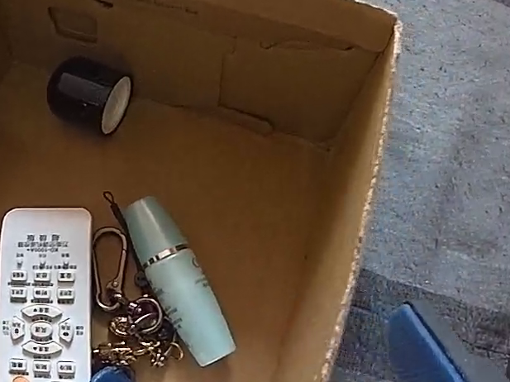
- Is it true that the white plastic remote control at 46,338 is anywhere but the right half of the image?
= yes
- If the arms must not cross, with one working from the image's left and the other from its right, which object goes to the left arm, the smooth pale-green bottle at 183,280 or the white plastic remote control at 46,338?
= the white plastic remote control
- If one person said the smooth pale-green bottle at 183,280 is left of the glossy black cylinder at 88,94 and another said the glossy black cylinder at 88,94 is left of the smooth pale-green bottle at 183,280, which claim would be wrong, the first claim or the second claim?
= the first claim
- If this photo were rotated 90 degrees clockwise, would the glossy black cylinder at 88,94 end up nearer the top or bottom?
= top
